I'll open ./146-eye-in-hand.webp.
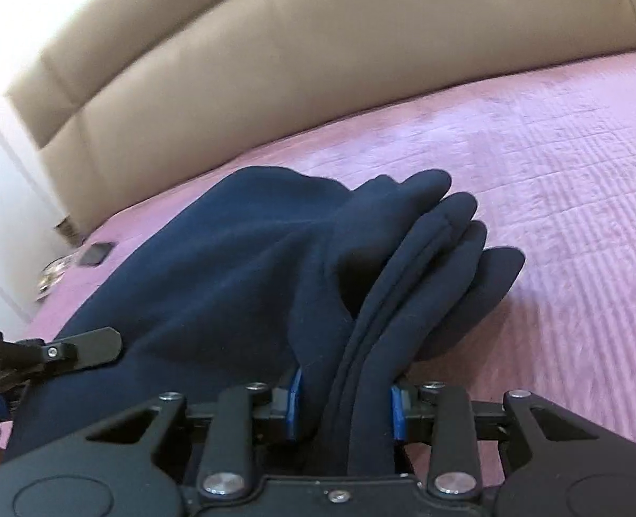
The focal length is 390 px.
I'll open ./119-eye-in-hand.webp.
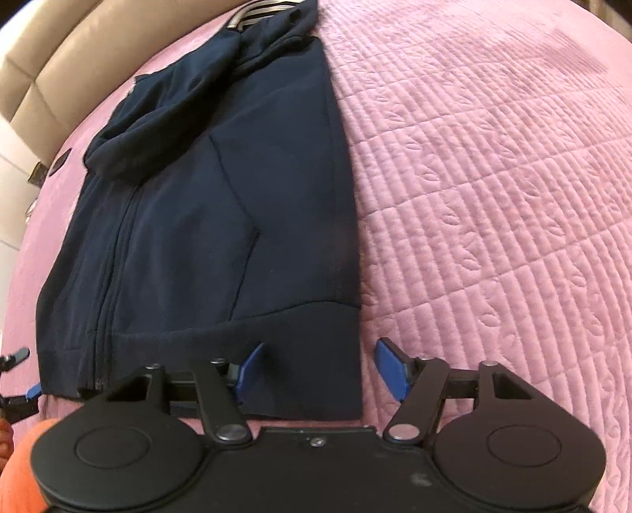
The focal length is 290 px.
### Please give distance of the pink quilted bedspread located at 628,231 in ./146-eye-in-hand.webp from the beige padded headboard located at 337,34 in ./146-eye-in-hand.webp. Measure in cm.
About 57 cm.

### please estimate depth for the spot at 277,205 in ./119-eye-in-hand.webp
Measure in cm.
About 19 cm.

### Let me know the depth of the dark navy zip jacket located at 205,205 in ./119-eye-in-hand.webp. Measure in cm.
About 22 cm.

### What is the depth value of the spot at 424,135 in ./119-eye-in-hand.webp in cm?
About 20 cm.

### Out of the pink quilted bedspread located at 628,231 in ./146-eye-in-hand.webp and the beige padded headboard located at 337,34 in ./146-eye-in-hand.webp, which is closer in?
The pink quilted bedspread.

